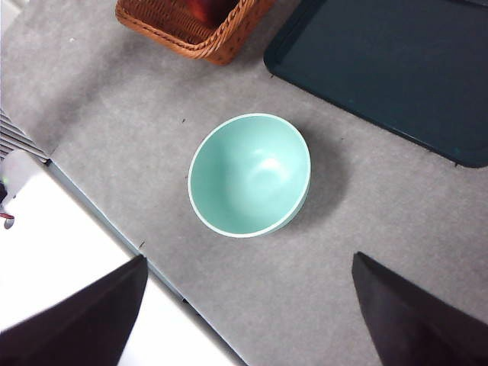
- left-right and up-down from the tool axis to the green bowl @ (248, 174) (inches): 0.1 left / 2.1 down
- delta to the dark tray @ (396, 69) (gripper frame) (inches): 5.8 right / 2.0 up / 10.4 forward
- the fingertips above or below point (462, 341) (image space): above
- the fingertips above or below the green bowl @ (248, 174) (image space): below
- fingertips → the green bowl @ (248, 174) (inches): 9.7
